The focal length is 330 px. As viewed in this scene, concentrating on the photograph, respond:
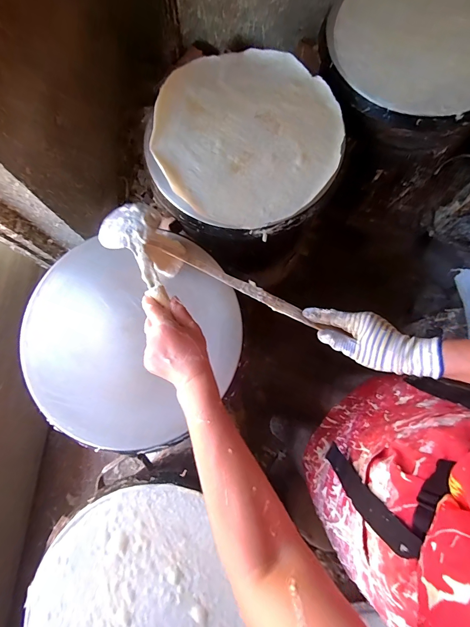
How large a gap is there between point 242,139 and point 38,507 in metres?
1.553

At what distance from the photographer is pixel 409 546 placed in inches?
13.52

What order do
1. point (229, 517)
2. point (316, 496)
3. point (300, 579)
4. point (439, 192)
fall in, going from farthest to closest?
point (439, 192)
point (316, 496)
point (229, 517)
point (300, 579)

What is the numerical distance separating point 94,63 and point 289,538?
1169mm

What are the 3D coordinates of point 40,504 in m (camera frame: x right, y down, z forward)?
(-0.788, 0.772, 1.341)

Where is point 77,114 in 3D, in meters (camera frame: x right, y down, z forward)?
(-0.408, -0.517, 0.860)

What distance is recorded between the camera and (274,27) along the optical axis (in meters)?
0.982

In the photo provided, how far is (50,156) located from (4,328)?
0.606 meters

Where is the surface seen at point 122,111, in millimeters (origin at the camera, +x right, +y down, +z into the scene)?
(-358, -644, 1058)

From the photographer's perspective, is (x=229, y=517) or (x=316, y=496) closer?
(x=229, y=517)

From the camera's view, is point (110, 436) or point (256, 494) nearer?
point (256, 494)

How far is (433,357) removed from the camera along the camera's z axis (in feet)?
1.350

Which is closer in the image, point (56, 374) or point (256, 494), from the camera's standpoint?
point (256, 494)

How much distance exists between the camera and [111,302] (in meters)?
0.583

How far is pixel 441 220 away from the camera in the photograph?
105.8cm

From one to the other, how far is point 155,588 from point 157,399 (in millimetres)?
266

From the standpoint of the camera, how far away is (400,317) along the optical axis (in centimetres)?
146.9

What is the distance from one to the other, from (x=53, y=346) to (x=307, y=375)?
0.999m

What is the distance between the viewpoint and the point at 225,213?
23.31 inches

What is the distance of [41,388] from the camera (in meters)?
0.566

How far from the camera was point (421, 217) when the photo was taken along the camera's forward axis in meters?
1.084

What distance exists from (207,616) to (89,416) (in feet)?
1.124

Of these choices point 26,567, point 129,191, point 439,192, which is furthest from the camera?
point 26,567
